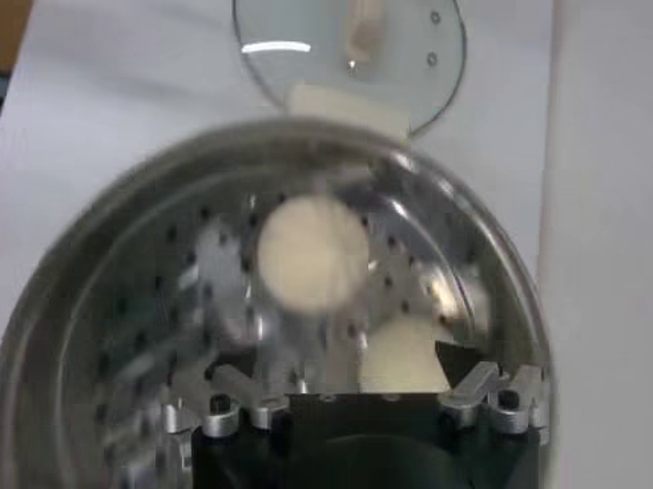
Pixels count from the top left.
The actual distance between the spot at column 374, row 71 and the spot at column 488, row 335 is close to 34.5 cm.
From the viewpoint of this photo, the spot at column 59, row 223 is 41.0 cm away.
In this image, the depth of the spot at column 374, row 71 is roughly 51.1 cm.
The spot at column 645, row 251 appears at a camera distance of 52.6 cm.
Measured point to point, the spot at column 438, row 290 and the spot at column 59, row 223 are 34.9 cm apart.
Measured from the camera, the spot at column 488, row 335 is 29.4 cm away.
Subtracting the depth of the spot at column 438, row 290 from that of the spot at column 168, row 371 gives -4.6 cm.
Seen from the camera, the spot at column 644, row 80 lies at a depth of 56.8 cm.
